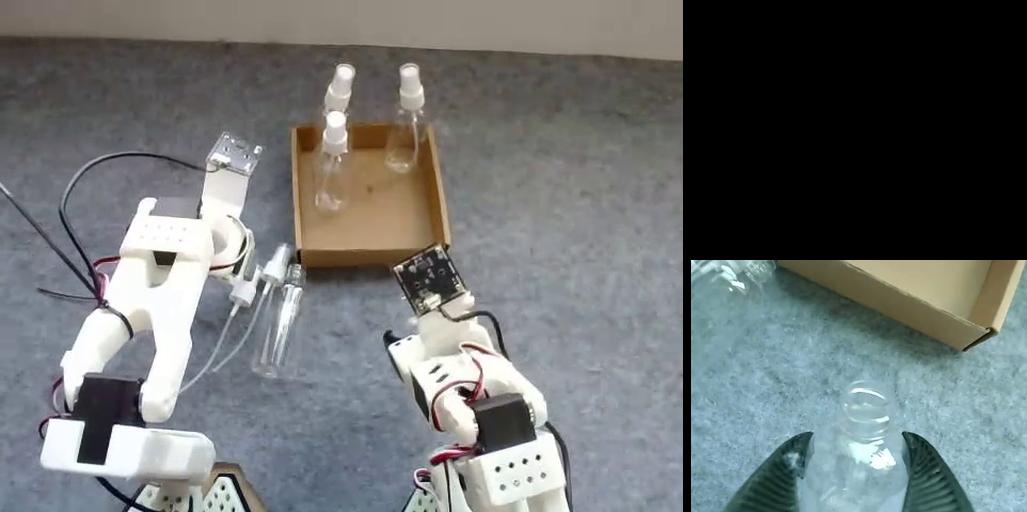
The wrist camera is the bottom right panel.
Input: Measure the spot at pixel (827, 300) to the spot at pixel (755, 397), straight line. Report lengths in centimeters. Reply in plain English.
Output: Roughly 8.3cm in a straight line.
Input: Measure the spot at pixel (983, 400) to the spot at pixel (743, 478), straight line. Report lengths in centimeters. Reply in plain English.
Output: Roughly 16.6cm in a straight line.
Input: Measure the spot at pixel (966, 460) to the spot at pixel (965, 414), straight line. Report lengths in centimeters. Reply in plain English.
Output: Roughly 3.2cm in a straight line.
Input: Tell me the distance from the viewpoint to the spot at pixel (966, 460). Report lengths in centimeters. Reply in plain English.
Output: Around 18.9cm.
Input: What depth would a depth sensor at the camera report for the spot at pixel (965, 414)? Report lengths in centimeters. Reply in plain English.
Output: I'd say 19.4cm.
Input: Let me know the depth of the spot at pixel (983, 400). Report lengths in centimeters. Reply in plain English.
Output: Close to 19.7cm.
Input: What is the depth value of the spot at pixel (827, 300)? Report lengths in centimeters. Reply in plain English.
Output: It's roughly 20.0cm from the lens.
